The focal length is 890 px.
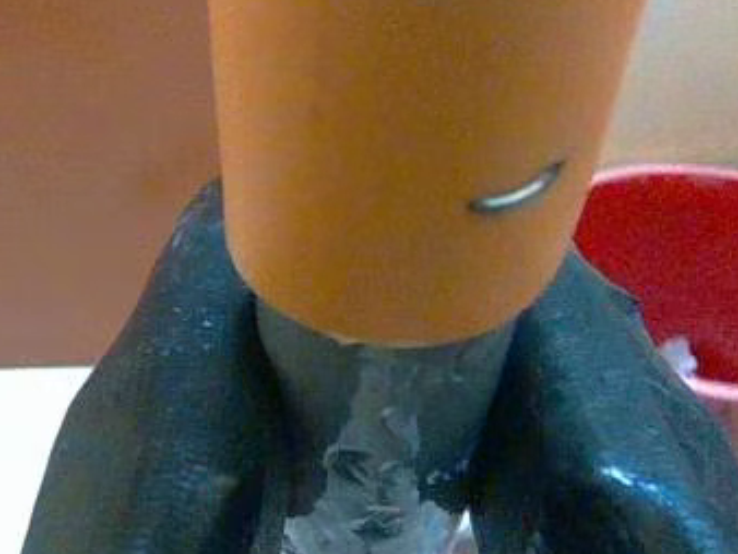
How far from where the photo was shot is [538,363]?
6.9cm

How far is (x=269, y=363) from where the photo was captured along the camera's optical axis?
0.230ft

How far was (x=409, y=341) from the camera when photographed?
0.063 metres

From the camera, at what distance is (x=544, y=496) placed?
0.065 meters

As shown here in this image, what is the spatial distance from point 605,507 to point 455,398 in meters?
0.013

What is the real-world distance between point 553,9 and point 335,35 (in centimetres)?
1.5

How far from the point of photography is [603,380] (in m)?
0.067

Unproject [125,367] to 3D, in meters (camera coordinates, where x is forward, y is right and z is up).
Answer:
(0.064, -0.018, -0.007)

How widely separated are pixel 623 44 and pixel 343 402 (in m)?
0.033

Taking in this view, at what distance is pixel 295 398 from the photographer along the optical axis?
0.071 m

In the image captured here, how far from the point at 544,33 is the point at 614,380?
25 mm

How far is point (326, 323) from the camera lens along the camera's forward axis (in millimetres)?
63

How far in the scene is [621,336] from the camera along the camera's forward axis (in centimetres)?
7.1

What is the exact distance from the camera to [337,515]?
0.258ft

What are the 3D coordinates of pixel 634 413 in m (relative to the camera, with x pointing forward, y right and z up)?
(0.065, 0.018, -0.009)

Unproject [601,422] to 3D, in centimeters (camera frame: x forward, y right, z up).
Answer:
(6.4, 1.6, -1.0)
